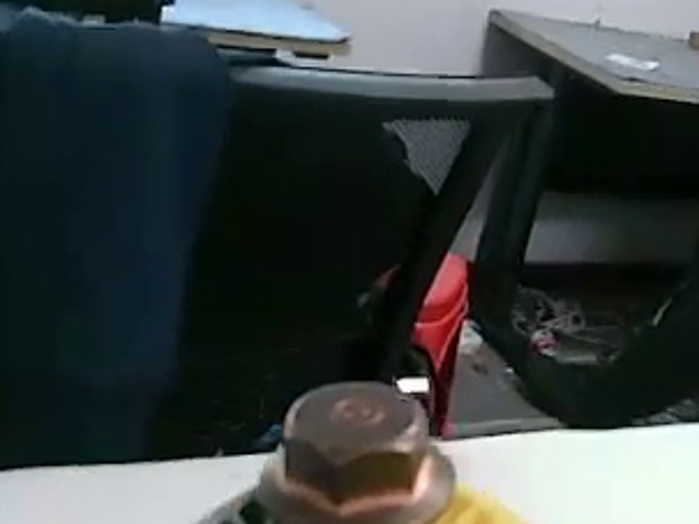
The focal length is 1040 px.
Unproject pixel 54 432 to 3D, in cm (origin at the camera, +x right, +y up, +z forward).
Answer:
(-15.2, -8.8, 54.7)

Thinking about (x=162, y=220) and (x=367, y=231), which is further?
(x=367, y=231)

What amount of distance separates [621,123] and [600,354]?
455 mm

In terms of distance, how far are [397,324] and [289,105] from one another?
270 mm

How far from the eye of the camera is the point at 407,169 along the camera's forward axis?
693 mm

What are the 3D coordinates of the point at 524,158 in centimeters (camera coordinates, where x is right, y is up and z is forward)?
(33.1, 19.6, 194.8)

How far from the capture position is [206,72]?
0.540 meters

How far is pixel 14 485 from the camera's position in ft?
1.659

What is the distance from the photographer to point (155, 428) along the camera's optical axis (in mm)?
580

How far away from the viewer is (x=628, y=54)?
198.4 centimetres

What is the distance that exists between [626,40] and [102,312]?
5.831 ft

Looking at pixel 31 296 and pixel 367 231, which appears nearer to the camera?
pixel 31 296

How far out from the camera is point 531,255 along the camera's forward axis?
2125 millimetres

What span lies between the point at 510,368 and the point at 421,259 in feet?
4.322

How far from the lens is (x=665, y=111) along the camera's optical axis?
2027 millimetres

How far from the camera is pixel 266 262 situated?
26.95 inches

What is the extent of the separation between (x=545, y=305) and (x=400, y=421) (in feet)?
6.904

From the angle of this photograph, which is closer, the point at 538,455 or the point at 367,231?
the point at 538,455

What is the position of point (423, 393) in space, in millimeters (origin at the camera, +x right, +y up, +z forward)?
(61, -109, 858)

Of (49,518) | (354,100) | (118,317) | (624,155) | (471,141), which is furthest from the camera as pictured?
(624,155)

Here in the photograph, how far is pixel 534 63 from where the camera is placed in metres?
2.047

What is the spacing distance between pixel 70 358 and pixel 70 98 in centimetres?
13.0

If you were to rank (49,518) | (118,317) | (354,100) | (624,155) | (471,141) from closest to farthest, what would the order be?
(49,518) < (118,317) < (354,100) < (471,141) < (624,155)
